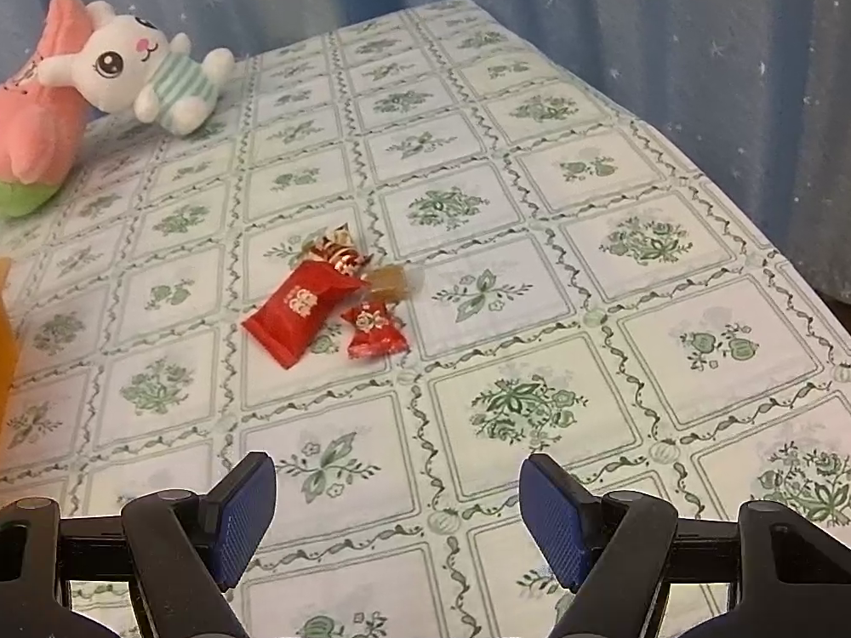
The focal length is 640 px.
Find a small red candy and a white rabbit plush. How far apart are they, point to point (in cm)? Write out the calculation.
Small red candy: pixel (378, 337), depth ≈ 33.8 cm
White rabbit plush: pixel (127, 65), depth ≈ 55.9 cm
Difference across the image ≈ 36.6 cm
Depth difference = 55.9 − 33.8 = 22.1 cm
Distance = √(difference across the image² + depth difference²) = √(36.6² + 22.1²) = 42.8 cm
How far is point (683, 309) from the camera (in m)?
0.31
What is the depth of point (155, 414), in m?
0.35
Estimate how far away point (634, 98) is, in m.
0.87
